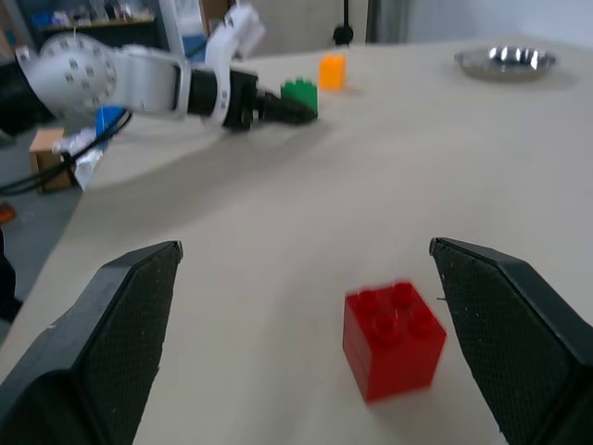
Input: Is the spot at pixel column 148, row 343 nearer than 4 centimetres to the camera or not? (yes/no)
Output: no
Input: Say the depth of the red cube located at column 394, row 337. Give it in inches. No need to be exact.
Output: 6 inches
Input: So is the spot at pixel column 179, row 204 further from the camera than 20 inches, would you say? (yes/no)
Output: no
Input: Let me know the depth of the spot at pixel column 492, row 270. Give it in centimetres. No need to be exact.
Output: 8 centimetres
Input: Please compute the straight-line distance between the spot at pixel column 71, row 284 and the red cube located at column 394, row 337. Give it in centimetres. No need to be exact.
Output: 21 centimetres
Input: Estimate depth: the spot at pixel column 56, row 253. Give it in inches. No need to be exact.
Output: 10 inches
